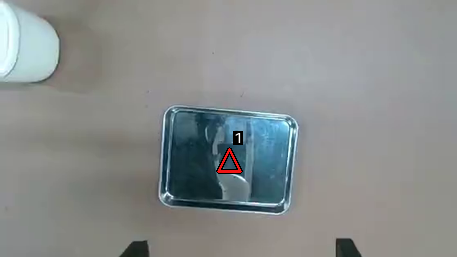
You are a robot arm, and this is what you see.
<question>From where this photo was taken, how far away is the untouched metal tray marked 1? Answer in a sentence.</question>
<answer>The untouched metal tray marked 1 lies at roughly 0.641 metres from the camera.</answer>
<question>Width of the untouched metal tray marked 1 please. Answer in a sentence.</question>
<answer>The width across the untouched metal tray marked 1 works out to 0.266 metres.</answer>
